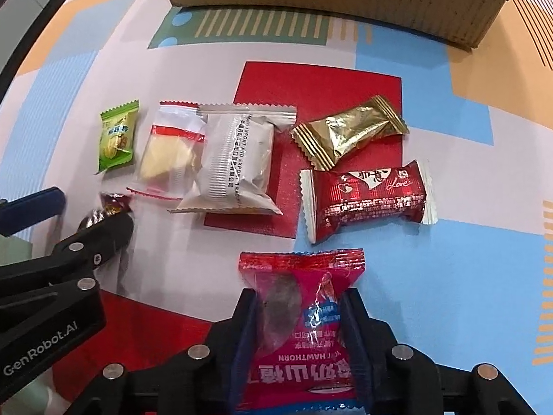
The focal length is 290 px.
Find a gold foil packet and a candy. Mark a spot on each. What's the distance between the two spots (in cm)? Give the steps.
Gold foil packet: pixel (325, 139), depth: about 13.8 cm
Candy: pixel (336, 200), depth: about 12.3 cm
Offset in the image plane: about 3.0 cm
Depth offset = 13.8 - 12.3 = 1.5 cm
Straight-line distance = sqrt(offset in the image plane^2 + depth offset^2) = sqrt(3.0^2 + 1.5^2) = 3.4 cm
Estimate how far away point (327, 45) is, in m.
0.162
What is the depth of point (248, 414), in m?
0.092
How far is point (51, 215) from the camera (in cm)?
13.7
